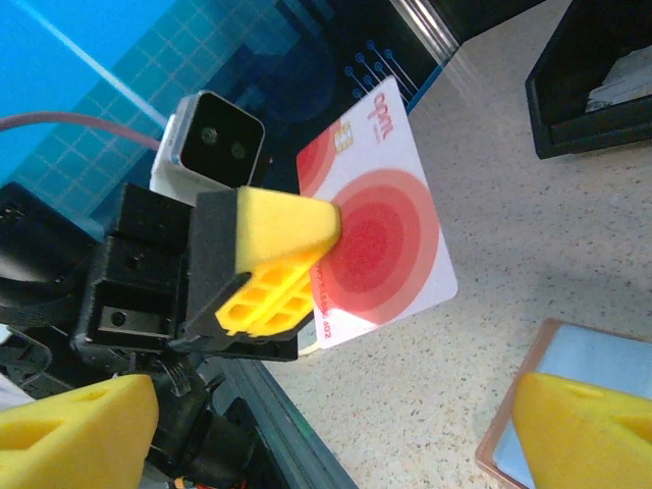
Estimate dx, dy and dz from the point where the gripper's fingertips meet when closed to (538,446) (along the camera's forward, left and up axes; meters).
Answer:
(-0.010, -0.043, -0.007)

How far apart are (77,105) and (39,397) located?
491 millimetres

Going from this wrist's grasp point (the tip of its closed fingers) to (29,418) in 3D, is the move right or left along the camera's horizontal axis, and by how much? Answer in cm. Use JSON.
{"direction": "left", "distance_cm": 5.5}

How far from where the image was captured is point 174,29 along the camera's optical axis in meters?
0.633

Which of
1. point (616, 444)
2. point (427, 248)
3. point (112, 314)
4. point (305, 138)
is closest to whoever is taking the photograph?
point (616, 444)

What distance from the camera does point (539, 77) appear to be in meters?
0.337

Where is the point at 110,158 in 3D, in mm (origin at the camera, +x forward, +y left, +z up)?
(613, 336, 140)

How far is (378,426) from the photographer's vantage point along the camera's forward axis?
32.1 cm

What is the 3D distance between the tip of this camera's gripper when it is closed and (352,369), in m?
0.310

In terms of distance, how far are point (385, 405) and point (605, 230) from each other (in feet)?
0.701

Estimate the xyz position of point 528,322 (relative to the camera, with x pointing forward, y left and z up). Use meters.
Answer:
(0.283, -0.143, -0.053)

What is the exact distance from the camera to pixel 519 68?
1.782 feet

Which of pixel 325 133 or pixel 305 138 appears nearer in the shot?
pixel 325 133

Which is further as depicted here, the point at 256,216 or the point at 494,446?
the point at 494,446

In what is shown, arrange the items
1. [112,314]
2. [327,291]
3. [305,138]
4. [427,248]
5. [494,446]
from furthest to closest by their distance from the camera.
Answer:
1. [305,138]
2. [494,446]
3. [112,314]
4. [327,291]
5. [427,248]

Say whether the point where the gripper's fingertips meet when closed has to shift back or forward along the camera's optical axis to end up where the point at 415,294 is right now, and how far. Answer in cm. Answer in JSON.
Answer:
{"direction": "forward", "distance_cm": 1.8}

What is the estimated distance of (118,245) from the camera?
0.530 ft

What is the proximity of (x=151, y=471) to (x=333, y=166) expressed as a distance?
0.318m

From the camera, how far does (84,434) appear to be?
0.222 feet

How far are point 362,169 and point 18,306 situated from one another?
0.191 m

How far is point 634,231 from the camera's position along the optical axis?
0.267 metres

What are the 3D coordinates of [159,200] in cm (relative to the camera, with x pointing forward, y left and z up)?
(17.7, 7.5, 2.2)

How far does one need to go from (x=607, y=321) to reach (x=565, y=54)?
0.814 ft

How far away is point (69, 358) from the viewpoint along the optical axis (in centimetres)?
25.0

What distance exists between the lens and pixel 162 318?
0.559ft

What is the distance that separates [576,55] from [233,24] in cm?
53.6
